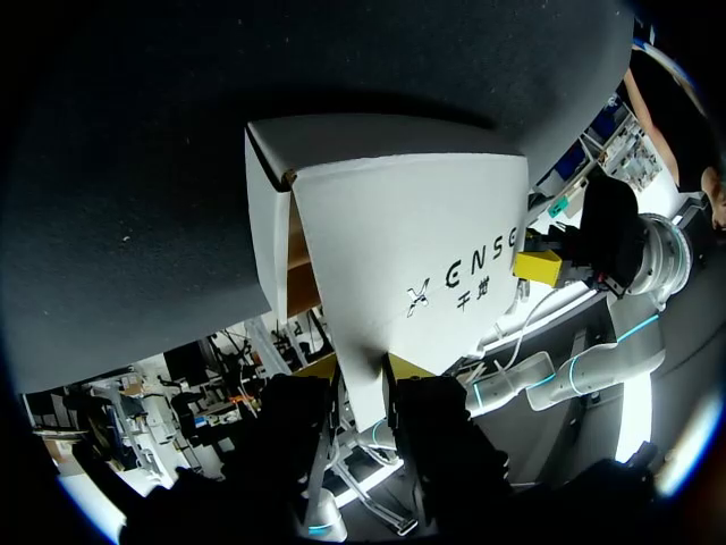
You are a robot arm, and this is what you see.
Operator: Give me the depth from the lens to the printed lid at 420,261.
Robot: The printed lid at 420,261 sits about 11 centimetres away.
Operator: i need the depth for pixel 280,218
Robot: Depth: 7 centimetres.
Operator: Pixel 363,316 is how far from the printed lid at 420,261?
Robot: I get 4 centimetres.
